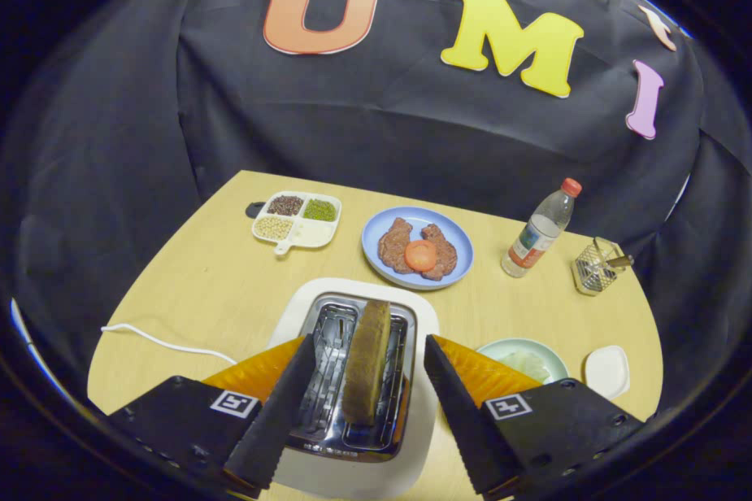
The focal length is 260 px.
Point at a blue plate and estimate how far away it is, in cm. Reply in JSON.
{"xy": [419, 215], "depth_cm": 51.9}
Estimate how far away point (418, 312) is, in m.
0.187
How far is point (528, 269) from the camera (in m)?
0.424
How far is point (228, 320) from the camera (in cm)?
29.6
